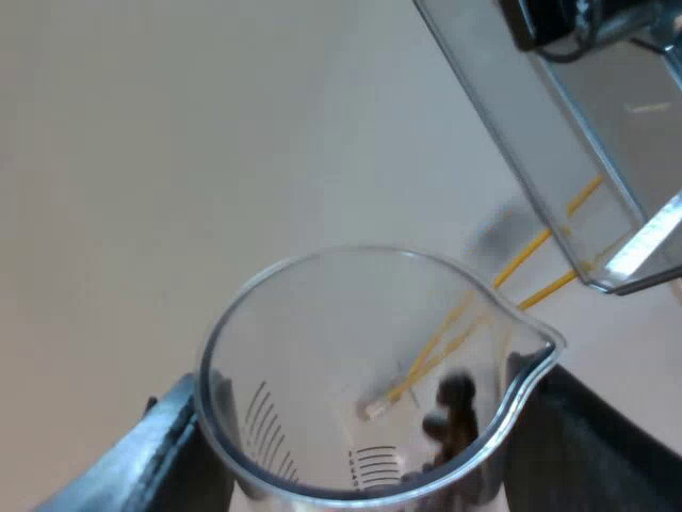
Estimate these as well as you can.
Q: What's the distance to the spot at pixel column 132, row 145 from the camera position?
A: Depth: 92.6 centimetres.
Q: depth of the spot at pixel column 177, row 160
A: About 93.4 centimetres.
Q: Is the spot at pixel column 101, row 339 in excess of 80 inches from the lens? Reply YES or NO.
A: NO.
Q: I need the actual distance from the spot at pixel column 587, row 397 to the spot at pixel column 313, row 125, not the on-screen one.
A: About 92.6 centimetres apart.
